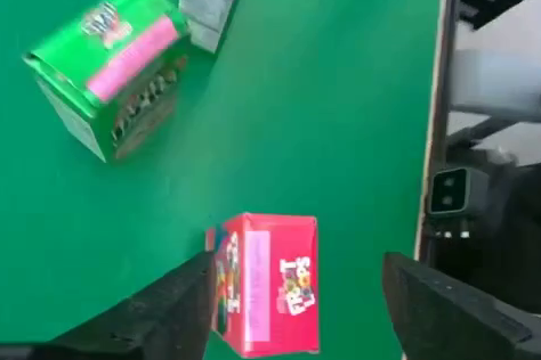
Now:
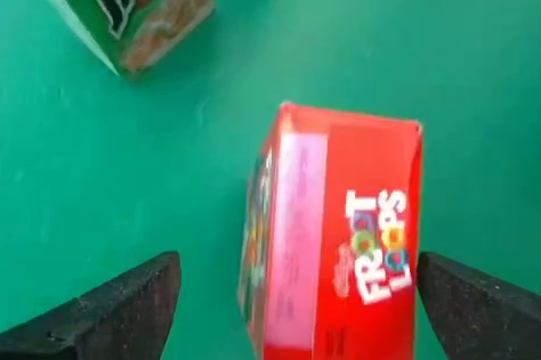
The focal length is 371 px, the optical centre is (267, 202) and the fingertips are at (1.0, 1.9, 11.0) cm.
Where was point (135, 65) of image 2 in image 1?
[119, 155]
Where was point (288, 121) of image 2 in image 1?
[248, 224]
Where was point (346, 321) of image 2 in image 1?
[284, 325]
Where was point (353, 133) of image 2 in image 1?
[282, 229]
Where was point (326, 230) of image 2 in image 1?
[271, 280]
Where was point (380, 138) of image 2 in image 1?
[296, 230]
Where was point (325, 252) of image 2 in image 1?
[272, 291]
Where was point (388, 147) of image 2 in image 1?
[300, 234]
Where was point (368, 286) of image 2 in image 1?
[293, 306]
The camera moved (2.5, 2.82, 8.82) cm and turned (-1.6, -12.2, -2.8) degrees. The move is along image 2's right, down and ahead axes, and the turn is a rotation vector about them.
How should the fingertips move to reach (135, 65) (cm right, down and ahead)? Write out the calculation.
Same point in image 1: (119, 155)
Lens distortion: small
Without the rotation = (119, 155) rotated by (1.6, 12.2, 2.8) degrees = (207, 142)
Parallax in y = 142 - 65 = 77 px
Pixels from centre = 142 - 202 = -60 px
Depth = (focal length · move down - pixels from centre · move ahead) / parallax = (371 · 2.82 - (-60) · 8.82) / 77 = (1046.22 - (-529.2)) / 77 = 1575.42 / 77 = 20.5 cm
Right of the camera = (x - centre x) · depth / focal length = (135 - 267) · 20.5 / 371 = -7.3 cm
Down from the camera = (y - centre y) · depth / focal length = (65 - 202) · 20.5 / 371 = -7.6 cm
Offset = (right, down, depth) - fingertips = (-7.3, -7.6, 20.5) - (1.0, 1.9, 11.0) = (-8.3, -9.5, 9.5) cm
Would the fingertips close on that exact spot? no
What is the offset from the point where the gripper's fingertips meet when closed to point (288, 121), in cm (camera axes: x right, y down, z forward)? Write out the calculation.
Same point in image 1: (248, 224)
Lens distortion: small
Without the rotation = (248, 224) rotated by (1.6, 12.2, 2.8) degrees = (327, 215)
Parallax in y = 215 - 121 = 94 px
Pixels from centre = 215 - 202 = 13 px
Depth = (focal length · move down - pixels from centre · move ahead) / parallax = (371 · 2.82 - 13 · 8.82) / 94 = (1046.22 - 114.66) / 94 = 931.56 / 94 = 9.9 cm
Right of the camera = (x - centre x) · depth / focal length = (288 - 267) · 9.9 / 371 = 0.6 cm
Down from the camera = (y - centre y) · depth / focal length = (121 - 202) · 9.9 / 371 = -2.2 cm
Offset = (right, down, depth) - fingertips = (0.6, -2.2, 9.9) - (1.0, 1.9, 11.0) = (-0.4, -4.1, -1.1) cm
Would the fingertips close on that exact spot? no
